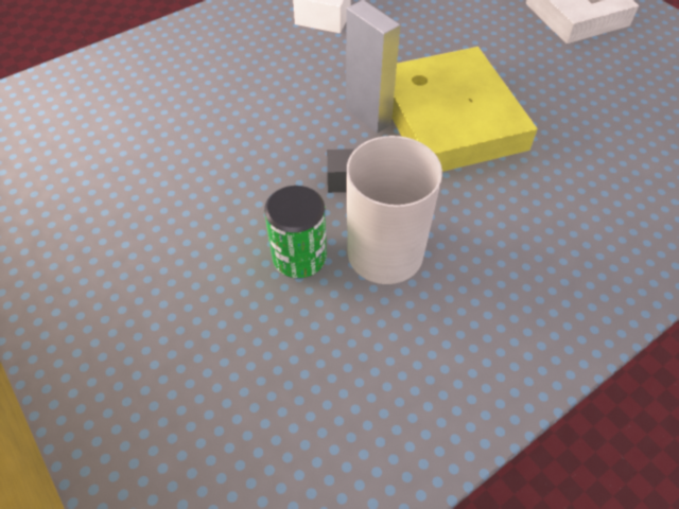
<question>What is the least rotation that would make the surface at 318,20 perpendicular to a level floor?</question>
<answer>0 deg</answer>
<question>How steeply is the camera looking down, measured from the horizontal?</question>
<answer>55 deg</answer>
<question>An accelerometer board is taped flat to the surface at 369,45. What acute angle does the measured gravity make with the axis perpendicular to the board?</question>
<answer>90 deg</answer>
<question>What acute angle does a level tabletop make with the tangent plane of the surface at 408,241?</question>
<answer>89 deg</answer>
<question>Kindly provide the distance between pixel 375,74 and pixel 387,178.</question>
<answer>19 centimetres</answer>
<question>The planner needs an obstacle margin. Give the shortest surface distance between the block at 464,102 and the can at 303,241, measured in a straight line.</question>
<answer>20 centimetres</answer>
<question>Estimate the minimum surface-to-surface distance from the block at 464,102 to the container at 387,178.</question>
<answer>10 centimetres</answer>
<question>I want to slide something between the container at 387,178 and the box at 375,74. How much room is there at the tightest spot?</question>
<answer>18 centimetres</answer>
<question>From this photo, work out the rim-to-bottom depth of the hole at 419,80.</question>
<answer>2 centimetres</answer>
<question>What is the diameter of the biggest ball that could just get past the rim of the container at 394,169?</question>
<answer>10 centimetres</answer>
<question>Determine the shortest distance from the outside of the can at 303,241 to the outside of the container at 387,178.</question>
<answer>3 centimetres</answer>
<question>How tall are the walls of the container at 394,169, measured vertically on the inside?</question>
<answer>16 centimetres</answer>
